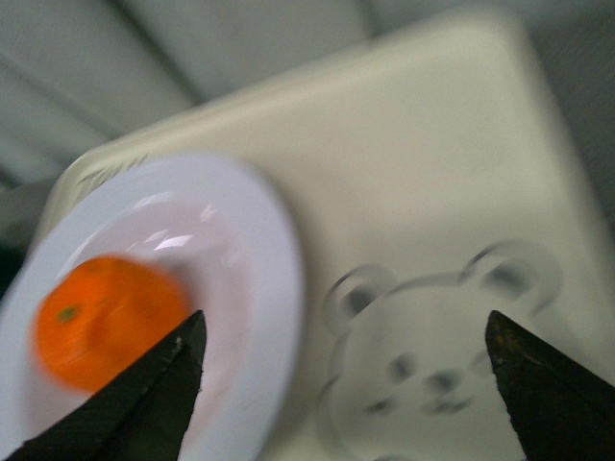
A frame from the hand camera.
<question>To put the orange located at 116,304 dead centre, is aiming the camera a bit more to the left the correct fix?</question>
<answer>Yes</answer>
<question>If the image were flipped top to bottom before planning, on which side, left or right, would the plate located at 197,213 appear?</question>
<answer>Left</answer>
